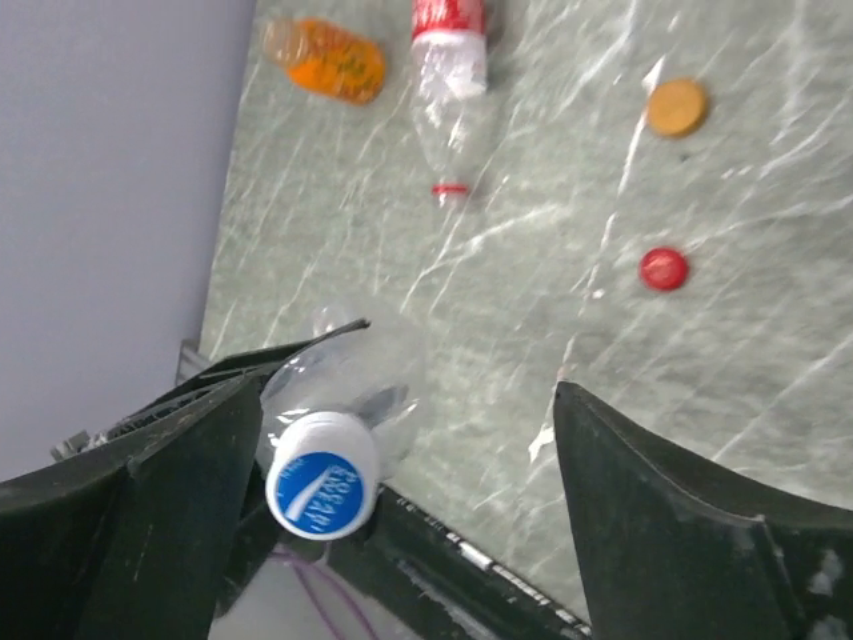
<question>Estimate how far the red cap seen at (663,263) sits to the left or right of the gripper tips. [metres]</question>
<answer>Right 0.172m</answer>
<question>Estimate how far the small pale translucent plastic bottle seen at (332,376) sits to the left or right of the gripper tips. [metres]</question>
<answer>Left 0.029m</answer>
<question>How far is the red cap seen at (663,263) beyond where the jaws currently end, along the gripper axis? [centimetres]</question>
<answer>Around 21.2cm</answer>
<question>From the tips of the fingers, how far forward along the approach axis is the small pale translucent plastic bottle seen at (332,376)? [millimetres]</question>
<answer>Around 38mm</answer>
